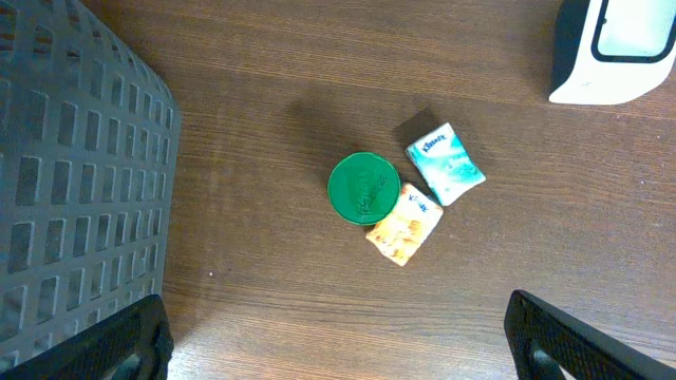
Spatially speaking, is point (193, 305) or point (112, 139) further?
point (193, 305)

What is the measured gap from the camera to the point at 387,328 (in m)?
0.39

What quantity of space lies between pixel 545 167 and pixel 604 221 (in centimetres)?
9.0

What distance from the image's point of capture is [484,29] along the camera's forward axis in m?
0.39

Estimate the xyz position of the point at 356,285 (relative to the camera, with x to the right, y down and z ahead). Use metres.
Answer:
(0.019, 0.108, 0.391)

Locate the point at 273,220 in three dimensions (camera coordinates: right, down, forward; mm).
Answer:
(-77, 34, 395)

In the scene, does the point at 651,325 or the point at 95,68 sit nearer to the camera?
the point at 95,68

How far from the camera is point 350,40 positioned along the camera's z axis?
1.304ft

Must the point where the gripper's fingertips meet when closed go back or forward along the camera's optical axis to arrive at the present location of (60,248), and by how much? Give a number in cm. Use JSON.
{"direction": "forward", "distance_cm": 13.0}

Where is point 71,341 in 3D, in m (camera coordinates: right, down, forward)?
(-0.053, 0.030, 0.067)

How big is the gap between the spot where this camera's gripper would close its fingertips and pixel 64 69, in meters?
0.23

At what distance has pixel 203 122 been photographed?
401mm

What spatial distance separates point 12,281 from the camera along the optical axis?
19.1cm

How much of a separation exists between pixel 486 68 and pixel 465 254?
0.21 meters

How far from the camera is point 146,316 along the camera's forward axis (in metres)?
0.09

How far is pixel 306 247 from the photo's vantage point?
1.291 feet

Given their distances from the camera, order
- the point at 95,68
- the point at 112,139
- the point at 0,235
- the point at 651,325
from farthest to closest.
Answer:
the point at 651,325
the point at 112,139
the point at 95,68
the point at 0,235

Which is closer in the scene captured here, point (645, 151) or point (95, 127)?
point (95, 127)

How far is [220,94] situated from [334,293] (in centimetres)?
26.7

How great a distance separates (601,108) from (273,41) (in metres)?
0.39

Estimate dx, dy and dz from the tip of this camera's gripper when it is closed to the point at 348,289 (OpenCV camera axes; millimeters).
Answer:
(10, 79, 296)

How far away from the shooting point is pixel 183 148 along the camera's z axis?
0.40 metres

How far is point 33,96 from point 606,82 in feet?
1.52

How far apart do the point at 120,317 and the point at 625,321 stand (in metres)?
0.49

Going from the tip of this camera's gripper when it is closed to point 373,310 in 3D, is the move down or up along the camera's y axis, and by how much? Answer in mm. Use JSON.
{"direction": "down", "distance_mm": 103}

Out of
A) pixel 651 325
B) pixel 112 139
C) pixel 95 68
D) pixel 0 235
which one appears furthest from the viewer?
pixel 651 325

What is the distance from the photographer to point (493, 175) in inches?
15.29
